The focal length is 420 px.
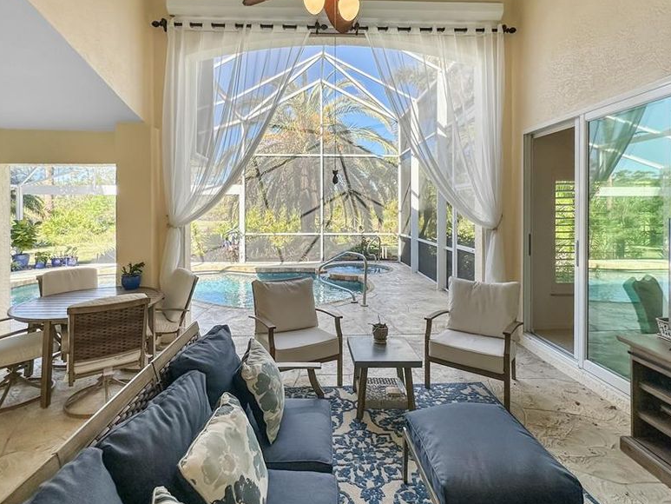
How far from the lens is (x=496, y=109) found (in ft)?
14.7

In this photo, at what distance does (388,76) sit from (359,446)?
3554 millimetres

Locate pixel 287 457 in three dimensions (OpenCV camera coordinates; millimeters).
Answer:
(-198, 838, 1698)

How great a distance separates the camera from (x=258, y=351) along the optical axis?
77.4 inches

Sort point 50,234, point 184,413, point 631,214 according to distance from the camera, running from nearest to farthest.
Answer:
point 184,413, point 631,214, point 50,234

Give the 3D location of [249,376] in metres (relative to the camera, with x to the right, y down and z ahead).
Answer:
(-0.38, 0.54, 1.79)

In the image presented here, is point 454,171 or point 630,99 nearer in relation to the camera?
point 630,99

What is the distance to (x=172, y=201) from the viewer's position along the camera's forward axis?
13.9 feet

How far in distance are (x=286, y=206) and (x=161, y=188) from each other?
15.0 ft

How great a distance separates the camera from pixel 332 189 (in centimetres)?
903

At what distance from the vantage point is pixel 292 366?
7.89ft

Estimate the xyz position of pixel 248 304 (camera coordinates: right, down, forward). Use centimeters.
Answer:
(-139, 84, 659)

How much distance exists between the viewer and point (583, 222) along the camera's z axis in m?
3.62

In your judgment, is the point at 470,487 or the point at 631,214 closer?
the point at 470,487

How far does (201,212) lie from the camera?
168 inches

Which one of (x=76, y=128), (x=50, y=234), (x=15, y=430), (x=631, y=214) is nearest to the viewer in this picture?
(x=15, y=430)

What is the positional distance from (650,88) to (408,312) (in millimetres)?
3712

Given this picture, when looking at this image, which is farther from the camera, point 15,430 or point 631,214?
point 631,214

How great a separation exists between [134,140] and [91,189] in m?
4.20

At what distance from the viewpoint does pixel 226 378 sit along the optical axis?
1769 millimetres

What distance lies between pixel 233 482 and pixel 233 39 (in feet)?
14.0

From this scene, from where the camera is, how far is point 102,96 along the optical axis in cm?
358

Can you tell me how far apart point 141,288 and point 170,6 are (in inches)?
114
